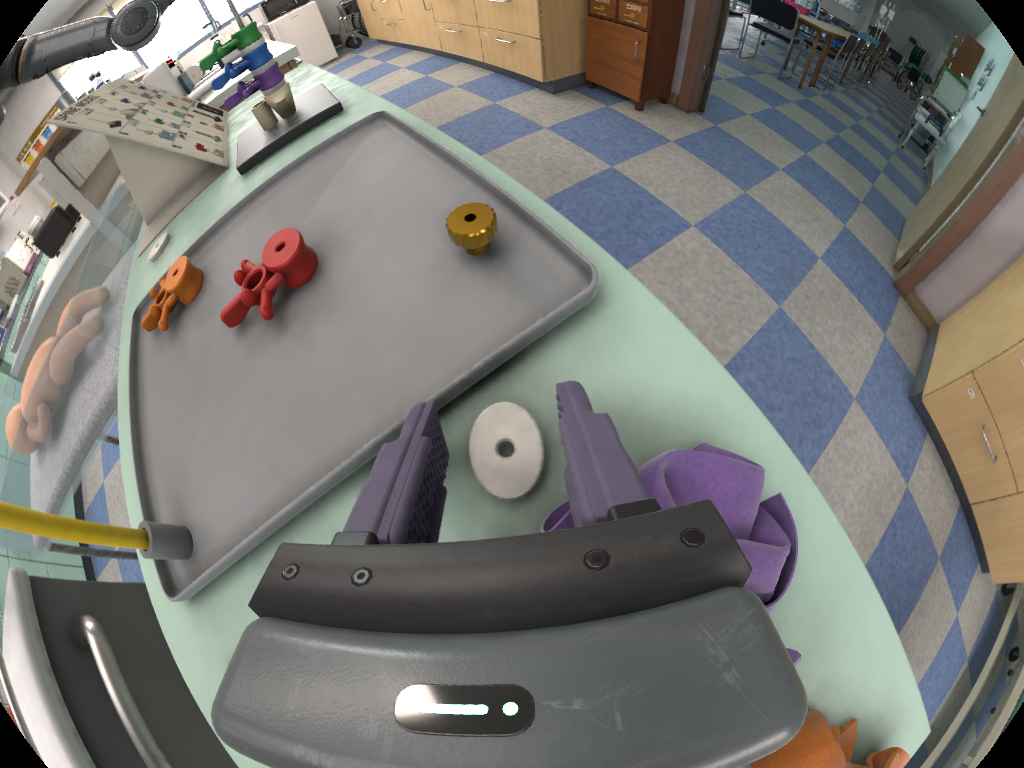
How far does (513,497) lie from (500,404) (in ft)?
0.140

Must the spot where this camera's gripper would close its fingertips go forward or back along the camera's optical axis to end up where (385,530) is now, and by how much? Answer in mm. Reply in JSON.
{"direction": "back", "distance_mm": 70}

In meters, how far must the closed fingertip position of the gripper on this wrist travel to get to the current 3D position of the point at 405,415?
0.052

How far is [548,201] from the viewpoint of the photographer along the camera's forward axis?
128.2 centimetres

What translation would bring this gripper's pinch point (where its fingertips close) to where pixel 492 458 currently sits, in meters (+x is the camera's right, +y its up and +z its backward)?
(-0.003, -0.017, -0.005)

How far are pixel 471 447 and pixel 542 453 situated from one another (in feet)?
0.104

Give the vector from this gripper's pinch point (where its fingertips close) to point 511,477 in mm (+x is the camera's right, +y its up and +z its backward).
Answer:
(5, -25, -1)

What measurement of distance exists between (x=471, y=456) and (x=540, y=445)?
0.102 ft

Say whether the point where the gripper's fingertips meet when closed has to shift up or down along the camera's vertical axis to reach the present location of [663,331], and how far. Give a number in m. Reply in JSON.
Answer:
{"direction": "up", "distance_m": 0.044}

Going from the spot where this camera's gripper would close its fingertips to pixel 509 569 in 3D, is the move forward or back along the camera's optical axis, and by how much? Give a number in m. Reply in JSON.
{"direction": "back", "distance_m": 0.096}

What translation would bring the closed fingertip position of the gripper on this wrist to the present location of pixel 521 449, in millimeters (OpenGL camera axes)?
(9, -13, -5)

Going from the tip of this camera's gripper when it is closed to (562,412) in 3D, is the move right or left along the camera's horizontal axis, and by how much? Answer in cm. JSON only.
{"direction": "right", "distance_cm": 2.4}

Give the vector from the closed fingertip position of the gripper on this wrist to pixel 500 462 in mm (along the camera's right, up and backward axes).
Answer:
(0, -19, -4)

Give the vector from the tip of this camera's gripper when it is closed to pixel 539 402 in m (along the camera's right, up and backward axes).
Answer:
(0.018, 0.007, -0.021)

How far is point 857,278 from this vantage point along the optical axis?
1050mm

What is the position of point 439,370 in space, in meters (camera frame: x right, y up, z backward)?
(-0.037, 0.007, -0.181)

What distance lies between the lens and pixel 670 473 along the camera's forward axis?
136 mm

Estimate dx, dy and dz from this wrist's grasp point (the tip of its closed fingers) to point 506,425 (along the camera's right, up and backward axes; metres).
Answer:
(0.003, -0.003, -0.010)

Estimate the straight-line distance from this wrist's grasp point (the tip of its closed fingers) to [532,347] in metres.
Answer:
0.049

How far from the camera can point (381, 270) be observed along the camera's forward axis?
209 mm
